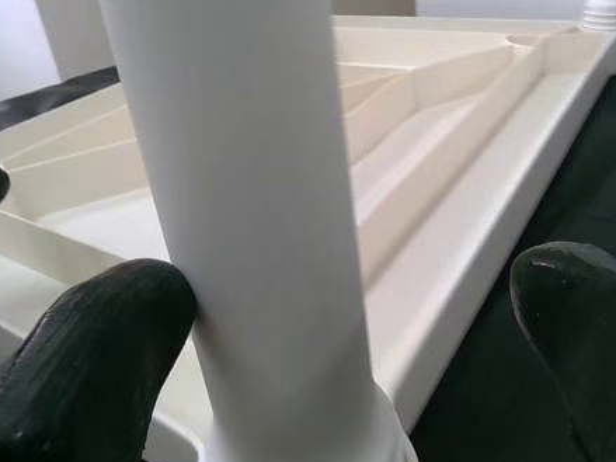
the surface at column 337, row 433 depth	98 millimeters.
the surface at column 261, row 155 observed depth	82 millimeters.
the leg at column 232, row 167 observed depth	82 millimeters.
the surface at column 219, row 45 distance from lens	75 millimeters.
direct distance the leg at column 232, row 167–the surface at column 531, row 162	209 millimeters.
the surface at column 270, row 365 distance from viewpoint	94 millimeters.
